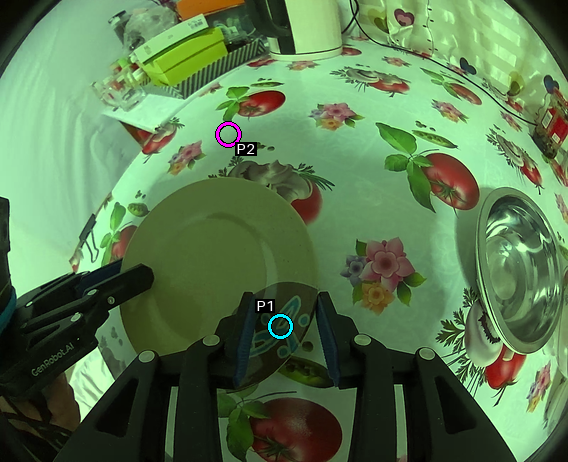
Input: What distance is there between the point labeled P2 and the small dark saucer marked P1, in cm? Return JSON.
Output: {"answer_cm": 22.0}
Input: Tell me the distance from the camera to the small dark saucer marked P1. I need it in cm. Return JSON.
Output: {"answer_cm": 11.3}
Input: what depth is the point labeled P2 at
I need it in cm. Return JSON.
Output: {"answer_cm": 23.2}
